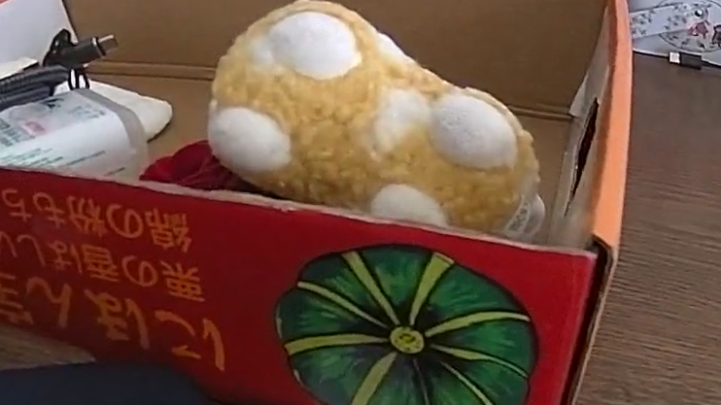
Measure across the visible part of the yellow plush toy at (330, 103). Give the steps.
Real span ≈ 9.2 cm
Opposite edges: (213, 80), (531, 145)
Span in the image = √((531 − 213)² + (145 − 80)²) = 325 px
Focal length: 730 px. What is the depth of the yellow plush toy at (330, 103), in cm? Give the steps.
Distance from the camera = focal length × real span ÷ span in the image = 730 × 9.2 ÷ 325 = 20.7 cm
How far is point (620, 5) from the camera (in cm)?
26.9
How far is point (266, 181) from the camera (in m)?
0.205
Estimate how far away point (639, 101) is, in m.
0.373
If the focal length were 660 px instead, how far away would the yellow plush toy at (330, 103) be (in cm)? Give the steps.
Distance from the camera = focal length × real span ÷ span in the image = 660 × 9.2 ÷ 325 = 18.7 cm
